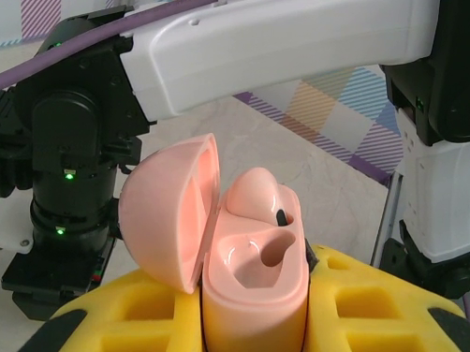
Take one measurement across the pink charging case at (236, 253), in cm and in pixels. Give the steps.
Actual size ≈ 4.6 cm
Opposite edges: (155, 153), (303, 336)
Size in pixels = √((303 − 155)² + (336 − 153)²) = 235 px
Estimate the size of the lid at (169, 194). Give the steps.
Actual size ≈ 2.8 cm
Opposite edges: (159, 280), (175, 144)
Size in pixels = √((175 − 159)² + (280 − 144)²) = 137 px
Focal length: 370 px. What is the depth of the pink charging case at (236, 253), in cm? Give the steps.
Distance from the camera = focal length × actual size / size in pixels = 370 × 4.6 / 235 = 7.2 cm
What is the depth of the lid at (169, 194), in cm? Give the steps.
Distance from the camera = focal length × actual size / size in pixels = 370 × 2.8 / 137 = 7.6 cm
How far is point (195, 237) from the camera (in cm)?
7.4
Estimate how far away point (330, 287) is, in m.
0.070
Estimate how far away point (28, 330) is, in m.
0.329
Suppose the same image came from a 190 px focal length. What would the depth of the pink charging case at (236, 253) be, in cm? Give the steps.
Distance from the camera = focal length × actual size / size in pixels = 190 × 4.6 / 235 = 3.7 cm
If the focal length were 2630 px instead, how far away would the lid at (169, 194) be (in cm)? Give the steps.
Distance from the camera = focal length × actual size / size in pixels = 2630 × 2.8 / 137 = 53.8 cm
